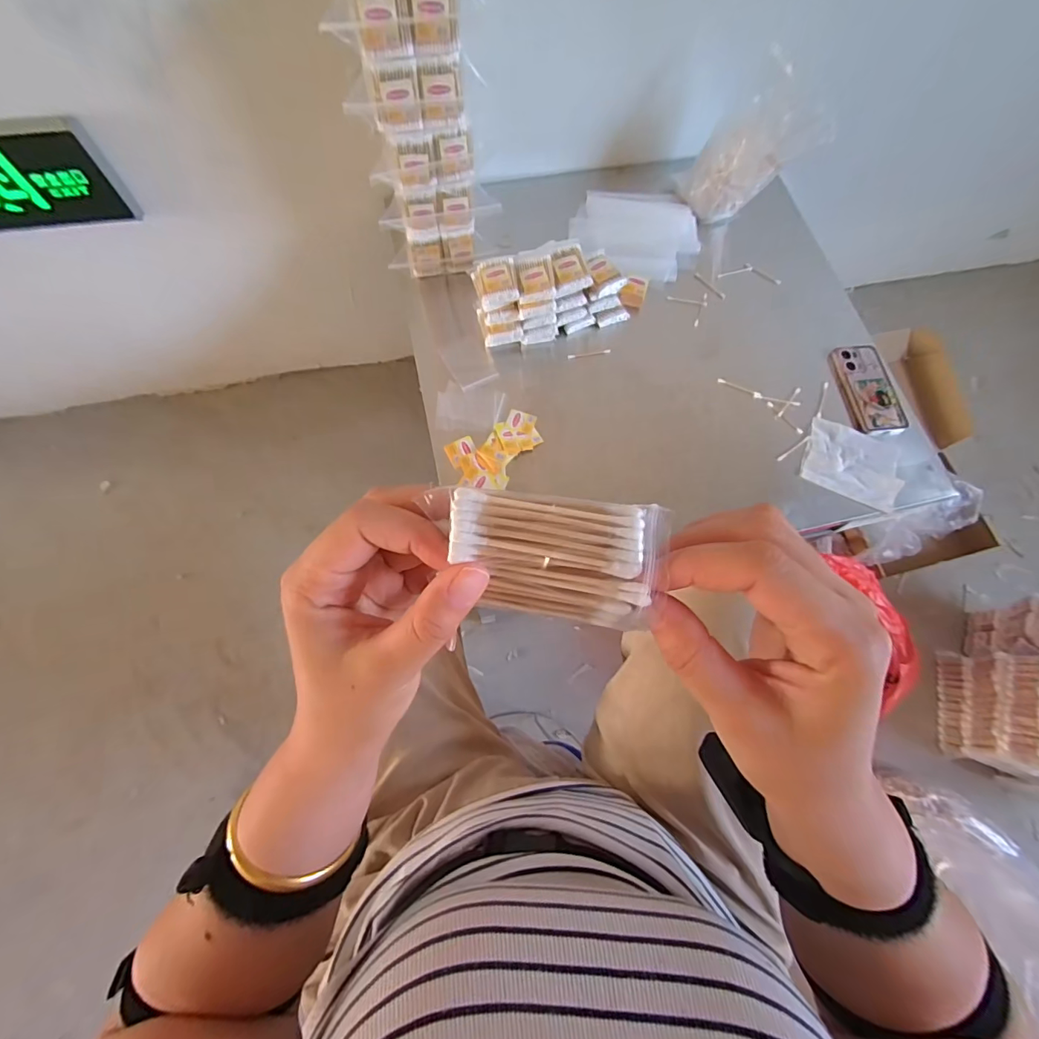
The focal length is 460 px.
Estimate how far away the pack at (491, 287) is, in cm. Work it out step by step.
Edges: (490, 259), (500, 308)
True span ≈ 7.7 cm
Span in the image = sqrt((500 - 490)^2 + (308 - 259)^2) = 50 px
Depth = focal length * true span / span in the image = 460 * 7.7 / 50 = 70.8 cm
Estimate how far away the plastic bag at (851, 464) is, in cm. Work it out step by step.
Edges: (806, 444), (903, 485)
True span ≈ 16.6 cm
Span in the image = sqrt((903 - 806)^2 + (485 - 444)^2) = 105 px
Depth = focal length * true span / span in the image = 460 * 16.6 / 105 = 72.7 cm
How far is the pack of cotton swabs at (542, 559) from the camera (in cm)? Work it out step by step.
Edges: (418, 505), (667, 530)
True span ≈ 9.6 cm
Span in the image = sqrt((667 - 418)^2 + (530 - 505)^2) = 250 px
Depth = focal length * true span / span in the image = 460 * 9.6 / 250 = 17.7 cm
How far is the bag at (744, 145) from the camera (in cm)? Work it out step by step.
Edges: (679, 196), (808, 90)
True span ≈ 28.2 cm
Span in the image = sqrt((808 - 679)^2 + (196 - 90)^2) = 167 px
Depth = focal length * true span / span in the image = 460 * 28.2 / 167 = 77.7 cm
